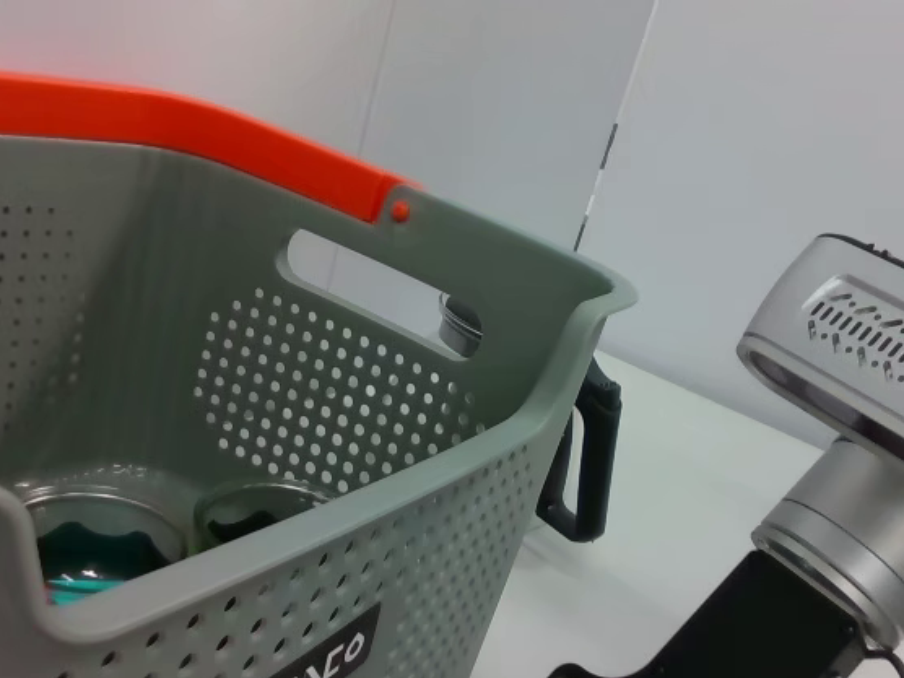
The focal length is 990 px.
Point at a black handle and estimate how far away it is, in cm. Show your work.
Pixel: (600, 405)
Edge pixels: (564, 535), (615, 382)
Size in pixels = √((615 - 564)² + (535 - 382)²) = 161 px
True size ≈ 9.2 cm
Distance = focal length · true size / size in pixels = 990 · 9.2 / 161 = 56.6 cm
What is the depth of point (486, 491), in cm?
32.2
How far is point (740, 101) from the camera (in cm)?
89.3
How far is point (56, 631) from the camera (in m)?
0.166
